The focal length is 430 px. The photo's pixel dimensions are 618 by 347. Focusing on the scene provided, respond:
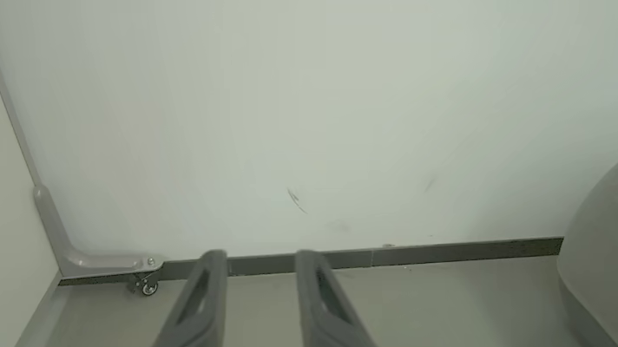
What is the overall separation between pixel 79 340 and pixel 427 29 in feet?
2.795

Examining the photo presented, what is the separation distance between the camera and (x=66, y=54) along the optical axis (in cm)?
72.5

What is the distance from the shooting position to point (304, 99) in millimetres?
797

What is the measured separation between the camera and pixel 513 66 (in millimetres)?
806

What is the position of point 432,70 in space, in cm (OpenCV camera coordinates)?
(21.6, -17.8, 79.6)

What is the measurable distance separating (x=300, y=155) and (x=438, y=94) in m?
0.274

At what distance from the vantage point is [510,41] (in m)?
0.786

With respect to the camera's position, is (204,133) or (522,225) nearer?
(204,133)

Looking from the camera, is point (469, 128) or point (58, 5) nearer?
point (58, 5)

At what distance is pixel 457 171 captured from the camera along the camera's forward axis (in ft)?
2.902

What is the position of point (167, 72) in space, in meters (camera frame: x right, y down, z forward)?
(-0.249, -0.177, 0.754)

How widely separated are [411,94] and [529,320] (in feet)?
1.584

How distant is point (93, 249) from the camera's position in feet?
2.868

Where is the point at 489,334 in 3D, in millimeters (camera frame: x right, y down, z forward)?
(335, 299, 777)

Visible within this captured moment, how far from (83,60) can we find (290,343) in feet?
2.056

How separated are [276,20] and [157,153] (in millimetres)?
326

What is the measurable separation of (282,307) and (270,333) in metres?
0.073

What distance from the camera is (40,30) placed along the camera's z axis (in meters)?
0.706

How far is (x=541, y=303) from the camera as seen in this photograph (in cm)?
85.1

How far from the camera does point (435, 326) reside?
2.597ft
